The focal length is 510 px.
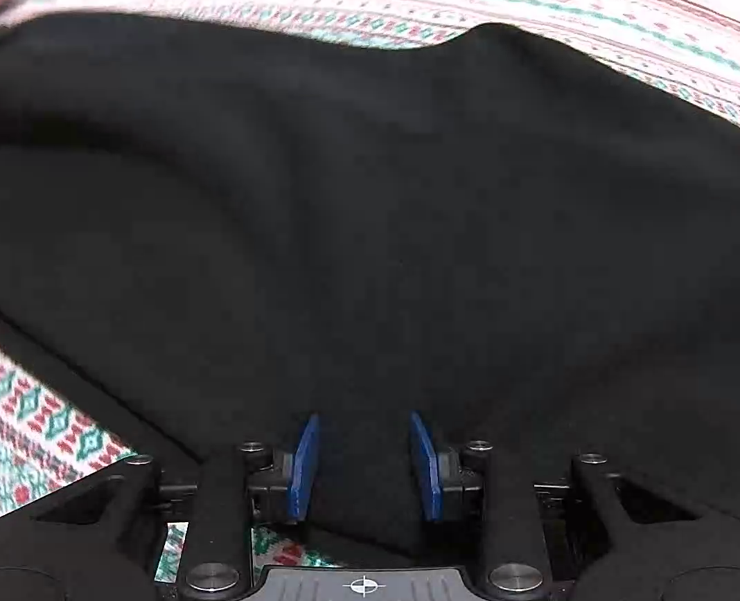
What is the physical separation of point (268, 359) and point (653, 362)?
0.115m

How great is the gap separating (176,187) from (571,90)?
0.638 feet

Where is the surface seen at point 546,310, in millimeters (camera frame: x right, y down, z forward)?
(53, 3, 149)

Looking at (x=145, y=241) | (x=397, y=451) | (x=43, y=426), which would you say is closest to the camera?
(x=397, y=451)

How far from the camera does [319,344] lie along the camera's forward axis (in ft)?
0.484

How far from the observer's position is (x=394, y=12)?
1.097ft

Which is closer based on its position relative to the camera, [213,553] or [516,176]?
[213,553]

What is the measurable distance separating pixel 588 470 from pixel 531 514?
0.020 metres

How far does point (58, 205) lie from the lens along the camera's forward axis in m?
0.209

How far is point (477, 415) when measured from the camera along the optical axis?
0.440 ft

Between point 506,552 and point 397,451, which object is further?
point 397,451

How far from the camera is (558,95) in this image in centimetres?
22.8

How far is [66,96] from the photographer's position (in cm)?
22.5

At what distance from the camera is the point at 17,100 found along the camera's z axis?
9.01 inches

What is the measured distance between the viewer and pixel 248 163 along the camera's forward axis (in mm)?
206

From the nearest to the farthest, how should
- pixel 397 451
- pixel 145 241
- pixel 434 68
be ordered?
pixel 397 451 < pixel 145 241 < pixel 434 68

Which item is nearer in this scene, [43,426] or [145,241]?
[43,426]

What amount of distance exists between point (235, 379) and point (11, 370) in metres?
0.113

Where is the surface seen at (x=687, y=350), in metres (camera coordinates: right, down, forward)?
(0.100, 0.016, 0.139)

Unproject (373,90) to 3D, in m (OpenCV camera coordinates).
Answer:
(0.002, -0.101, 0.232)

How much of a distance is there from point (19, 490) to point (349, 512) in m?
0.123

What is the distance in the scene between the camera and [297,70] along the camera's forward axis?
23.8cm

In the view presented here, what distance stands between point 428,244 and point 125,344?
0.106 m
